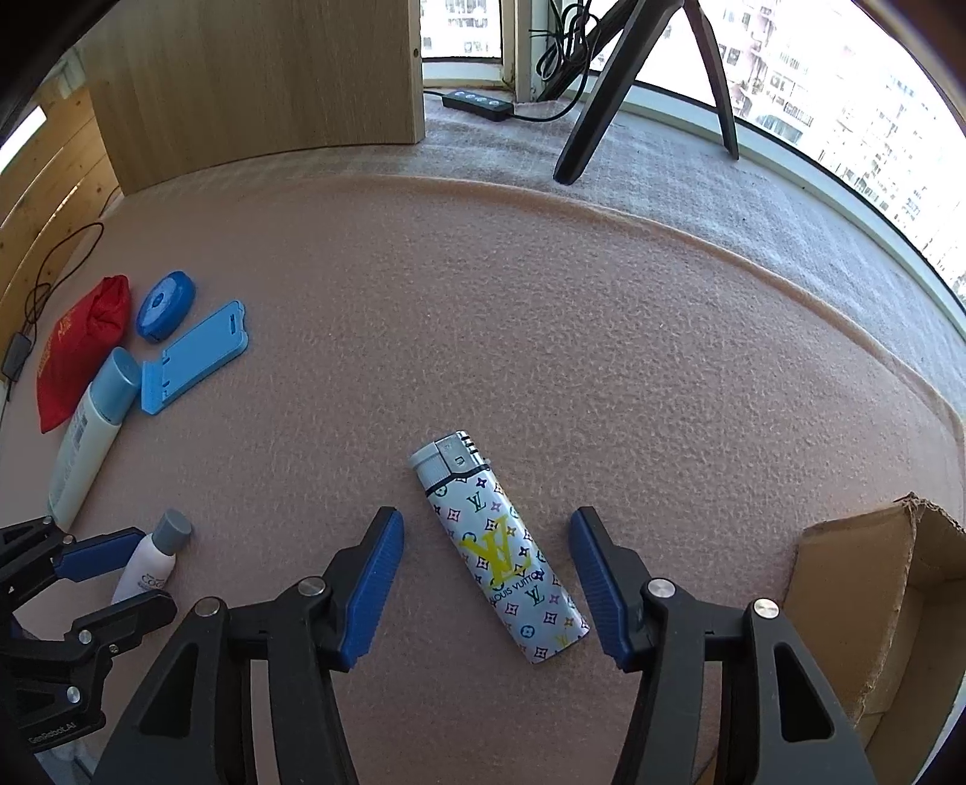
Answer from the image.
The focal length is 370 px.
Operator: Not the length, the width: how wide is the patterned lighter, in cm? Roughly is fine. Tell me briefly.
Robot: A grasp on the patterned lighter requires a jaw opening of about 2 centimetres.
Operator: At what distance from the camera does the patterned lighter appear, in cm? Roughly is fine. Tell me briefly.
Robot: The range from the camera to the patterned lighter is 11 centimetres.
